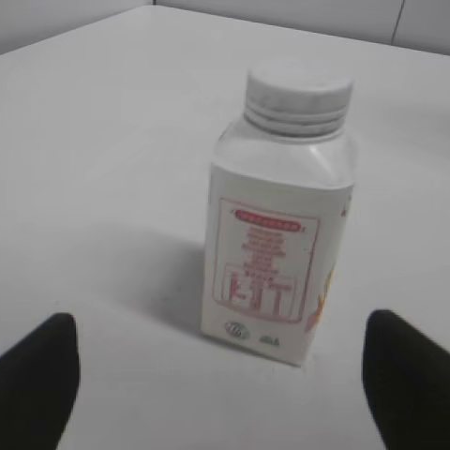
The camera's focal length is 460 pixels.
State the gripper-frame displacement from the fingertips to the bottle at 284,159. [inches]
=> right by 0.9 / up by 1.3 / forward by 2.5
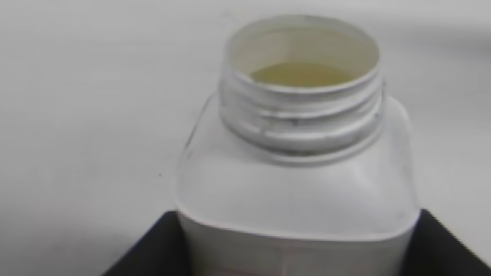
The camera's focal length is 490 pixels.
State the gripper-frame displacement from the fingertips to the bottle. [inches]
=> right by 0.0 / up by 0.8 / back by 0.5
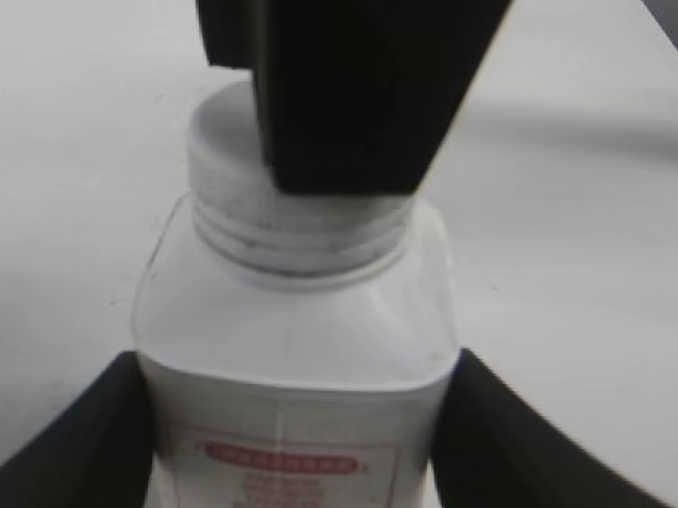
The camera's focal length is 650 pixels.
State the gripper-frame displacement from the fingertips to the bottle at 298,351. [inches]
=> right by 0.0 / up by 0.8 / back by 0.5
